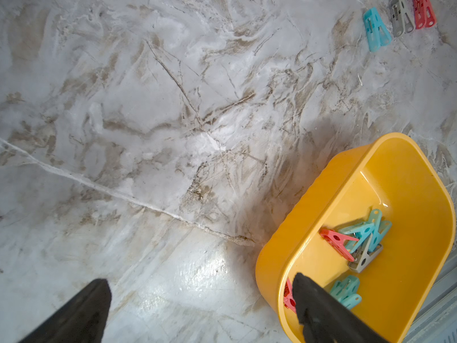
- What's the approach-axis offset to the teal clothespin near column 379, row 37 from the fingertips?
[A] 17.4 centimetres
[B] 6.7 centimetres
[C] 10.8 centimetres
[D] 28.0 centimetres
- D
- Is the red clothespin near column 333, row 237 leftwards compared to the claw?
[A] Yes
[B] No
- B
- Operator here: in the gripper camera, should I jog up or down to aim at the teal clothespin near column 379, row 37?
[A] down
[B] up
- B
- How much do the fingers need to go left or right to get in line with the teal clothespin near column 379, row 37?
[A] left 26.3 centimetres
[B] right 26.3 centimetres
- B
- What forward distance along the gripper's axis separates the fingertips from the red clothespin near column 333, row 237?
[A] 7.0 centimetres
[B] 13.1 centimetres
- B
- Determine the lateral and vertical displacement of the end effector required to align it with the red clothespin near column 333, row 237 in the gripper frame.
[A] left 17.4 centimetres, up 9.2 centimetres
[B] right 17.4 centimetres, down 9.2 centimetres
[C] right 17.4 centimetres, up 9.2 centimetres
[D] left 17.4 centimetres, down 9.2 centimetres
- B
